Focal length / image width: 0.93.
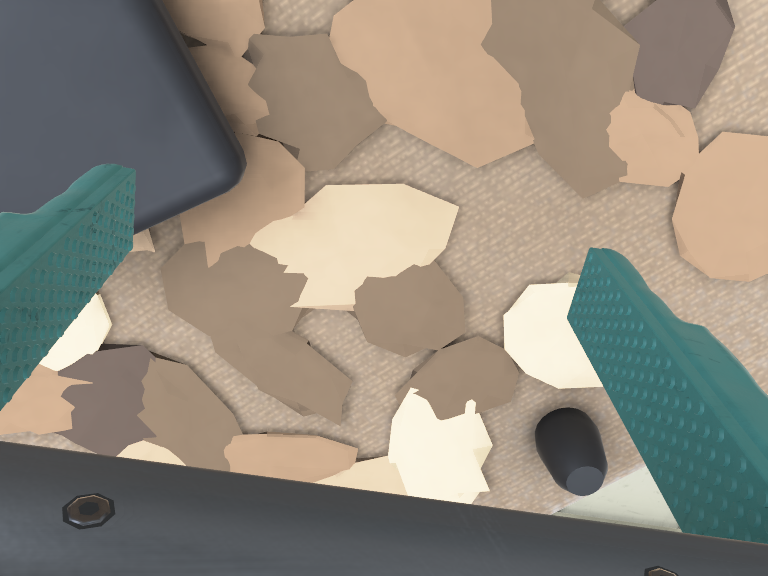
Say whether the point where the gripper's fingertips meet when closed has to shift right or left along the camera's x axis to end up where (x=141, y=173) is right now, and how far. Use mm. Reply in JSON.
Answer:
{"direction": "left", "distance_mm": 79}

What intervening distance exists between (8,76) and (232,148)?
76 millimetres

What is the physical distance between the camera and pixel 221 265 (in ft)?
0.972

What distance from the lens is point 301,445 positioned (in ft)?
1.100

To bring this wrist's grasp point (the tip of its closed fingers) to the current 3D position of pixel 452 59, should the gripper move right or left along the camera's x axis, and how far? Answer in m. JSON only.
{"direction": "right", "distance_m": 0.031}

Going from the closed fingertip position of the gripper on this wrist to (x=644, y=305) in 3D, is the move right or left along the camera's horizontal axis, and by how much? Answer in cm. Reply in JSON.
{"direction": "right", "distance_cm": 6.9}

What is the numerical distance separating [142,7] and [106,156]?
5.2 centimetres

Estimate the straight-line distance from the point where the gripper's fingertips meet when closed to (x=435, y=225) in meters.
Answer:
0.090

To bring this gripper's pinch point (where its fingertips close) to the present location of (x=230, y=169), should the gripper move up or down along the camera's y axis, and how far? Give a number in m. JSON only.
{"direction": "up", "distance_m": 0.031}

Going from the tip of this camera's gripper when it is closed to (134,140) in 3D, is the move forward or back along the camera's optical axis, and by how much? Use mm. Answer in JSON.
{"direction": "forward", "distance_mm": 41}

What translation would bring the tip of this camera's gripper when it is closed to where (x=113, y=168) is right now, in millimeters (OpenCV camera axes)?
(-66, -20, -17)

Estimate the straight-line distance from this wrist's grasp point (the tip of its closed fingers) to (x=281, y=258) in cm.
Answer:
9.5

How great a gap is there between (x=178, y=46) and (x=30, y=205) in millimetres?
78

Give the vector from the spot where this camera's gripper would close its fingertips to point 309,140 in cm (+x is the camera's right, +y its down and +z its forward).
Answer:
(-2.2, -4.5, 6.8)

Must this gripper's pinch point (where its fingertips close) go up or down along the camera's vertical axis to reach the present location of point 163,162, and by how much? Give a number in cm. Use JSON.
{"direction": "up", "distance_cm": 3.2}

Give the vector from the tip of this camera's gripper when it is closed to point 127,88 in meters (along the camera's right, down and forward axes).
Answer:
(-0.080, -0.055, 0.034)

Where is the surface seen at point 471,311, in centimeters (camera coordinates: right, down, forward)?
(3.8, 1.0, 31.2)

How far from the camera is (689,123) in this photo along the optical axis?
278 millimetres

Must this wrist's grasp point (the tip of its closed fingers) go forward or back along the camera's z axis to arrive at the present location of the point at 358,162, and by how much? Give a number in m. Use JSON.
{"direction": "forward", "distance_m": 0.075}

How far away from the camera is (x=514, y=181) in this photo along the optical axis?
0.288 metres
